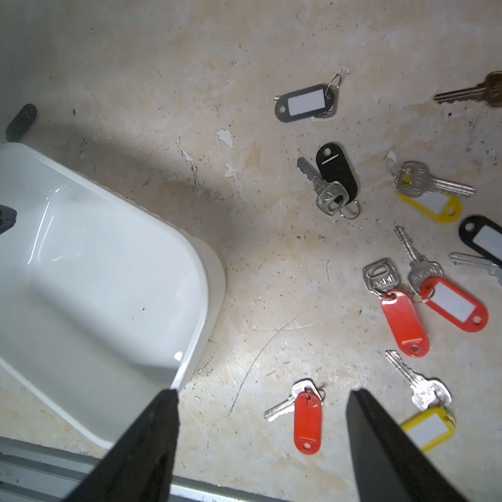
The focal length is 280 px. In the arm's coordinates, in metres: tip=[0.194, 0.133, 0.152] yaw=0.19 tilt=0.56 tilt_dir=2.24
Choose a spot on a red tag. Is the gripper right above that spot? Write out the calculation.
Red tag: pixel (447, 298)
Going straight down, the gripper lands at: (304, 315)
Error right in the picture ~ 0.102 m
Error up in the picture ~ 0.018 m
Picture right, in the arm's axes = (cos(yaw), sin(yaw)) = (cos(0.19), sin(0.19)) = (0.982, 0.189)
Picture up, in the arm's axes = (-sin(yaw), cos(yaw)) = (-0.189, 0.982)
Move = error right * picture right + error up * picture up = 0.102 * (0.982, 0.189) + 0.018 * (-0.189, 0.982) = (0.097, 0.037) m
Goal = tip + move = (0.194, 0.133) + (0.097, 0.037) = (0.291, 0.170) m
Length of the move = sqrt(0.097**2 + 0.037**2) = 0.104 m
Lined up (within 0.02 m)? 0.104 >= 0.02, so no
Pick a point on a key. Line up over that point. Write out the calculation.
Key: pixel (497, 91)
Going straight down, the gripper lands at: (304, 315)
Error right in the picture ~ 0.135 m
Error up in the picture ~ 0.157 m
Picture right, in the arm's axes = (cos(yaw), sin(yaw)) = (cos(0.19), sin(0.19)) = (0.982, 0.189)
Picture up, in the arm's axes = (-sin(yaw), cos(yaw)) = (-0.189, 0.982)
Move = error right * picture right + error up * picture up = 0.135 * (0.982, 0.189) + 0.157 * (-0.189, 0.982) = (0.103, 0.180) m
Goal = tip + move = (0.194, 0.133) + (0.103, 0.180) = (0.297, 0.313) m
Length of the move = sqrt(0.103**2 + 0.180**2) = 0.207 m
Already lined up (within 0.02 m)? 0.207 >= 0.02, so no
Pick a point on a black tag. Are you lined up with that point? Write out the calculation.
Black tag: pixel (483, 236)
Going straight down, the gripper lands at: (304, 315)
Error right in the picture ~ 0.126 m
Error up in the picture ~ 0.060 m
Picture right, in the arm's axes = (cos(yaw), sin(yaw)) = (cos(0.19), sin(0.19)) = (0.982, 0.189)
Picture up, in the arm's axes = (-sin(yaw), cos(yaw)) = (-0.189, 0.982)
Move = error right * picture right + error up * picture up = 0.126 * (0.982, 0.189) + 0.060 * (-0.189, 0.982) = (0.112, 0.083) m
Goal = tip + move = (0.194, 0.133) + (0.112, 0.083) = (0.306, 0.216) m
Length of the move = sqrt(0.112**2 + 0.083**2) = 0.139 m
Lined up (within 0.02 m)? 0.139 >= 0.02, so no
